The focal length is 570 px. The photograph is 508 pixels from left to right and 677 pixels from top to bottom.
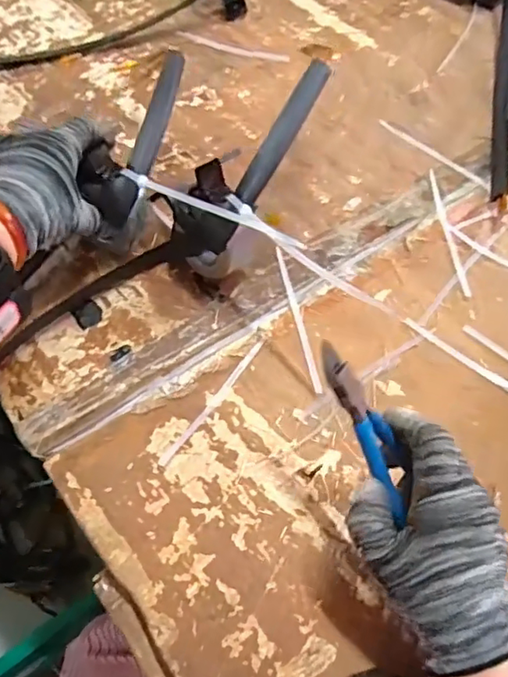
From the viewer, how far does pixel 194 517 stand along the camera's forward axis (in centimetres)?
39.1

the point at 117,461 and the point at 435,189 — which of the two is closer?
the point at 117,461

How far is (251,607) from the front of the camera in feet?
1.178

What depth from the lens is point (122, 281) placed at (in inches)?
19.52

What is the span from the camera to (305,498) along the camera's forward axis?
0.403 metres

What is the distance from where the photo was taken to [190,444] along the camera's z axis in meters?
0.421

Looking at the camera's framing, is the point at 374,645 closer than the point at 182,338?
Yes

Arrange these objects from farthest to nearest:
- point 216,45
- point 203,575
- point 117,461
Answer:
point 216,45, point 117,461, point 203,575

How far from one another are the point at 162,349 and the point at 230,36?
42.5 centimetres

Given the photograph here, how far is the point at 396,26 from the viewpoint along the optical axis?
0.718 m

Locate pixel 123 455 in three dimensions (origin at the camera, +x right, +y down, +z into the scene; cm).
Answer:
(-9.8, 8.9, 41.3)

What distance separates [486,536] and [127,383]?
0.890ft

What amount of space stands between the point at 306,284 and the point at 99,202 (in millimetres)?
183

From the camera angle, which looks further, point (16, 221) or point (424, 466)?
point (16, 221)

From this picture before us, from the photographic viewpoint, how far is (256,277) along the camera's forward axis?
50.2 centimetres

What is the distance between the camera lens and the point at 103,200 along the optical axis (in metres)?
0.460

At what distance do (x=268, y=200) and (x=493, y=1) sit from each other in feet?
1.356

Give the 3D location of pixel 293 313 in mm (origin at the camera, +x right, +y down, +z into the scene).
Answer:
(32, -18, 485)

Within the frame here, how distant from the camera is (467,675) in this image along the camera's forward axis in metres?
0.291

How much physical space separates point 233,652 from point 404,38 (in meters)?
0.669

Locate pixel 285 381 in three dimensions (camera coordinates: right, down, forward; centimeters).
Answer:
(2.3, 3.7, 45.4)

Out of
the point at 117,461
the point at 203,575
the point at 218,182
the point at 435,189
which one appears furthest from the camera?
the point at 435,189

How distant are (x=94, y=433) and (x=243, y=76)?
43.6 centimetres
